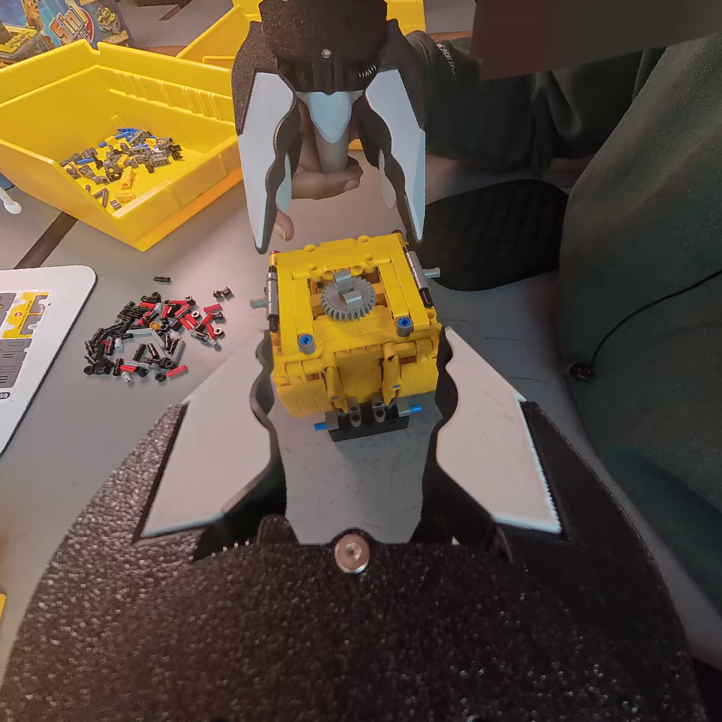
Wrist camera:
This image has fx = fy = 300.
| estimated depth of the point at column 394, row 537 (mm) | 193 |
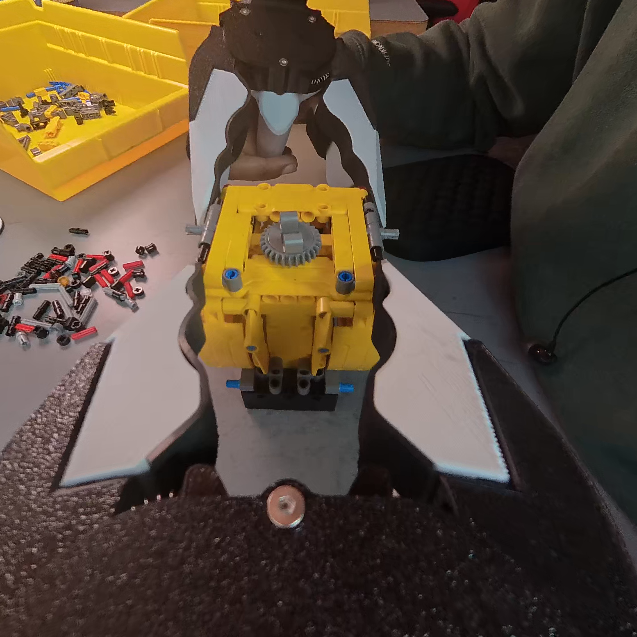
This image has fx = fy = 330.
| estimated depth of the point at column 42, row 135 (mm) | 372 |
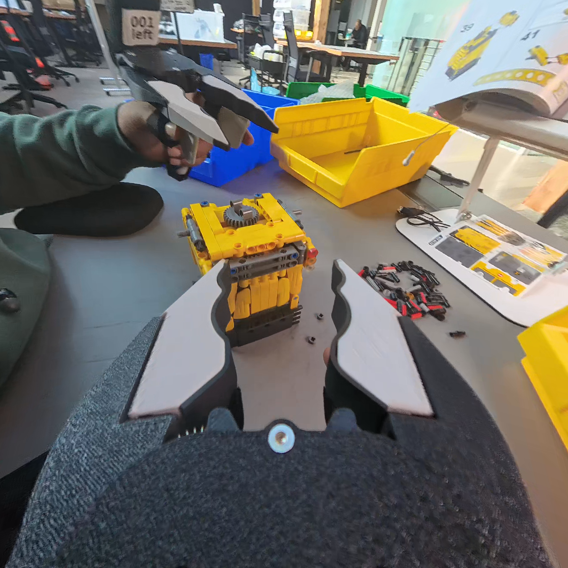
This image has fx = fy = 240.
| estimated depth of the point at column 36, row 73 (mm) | 3479 |
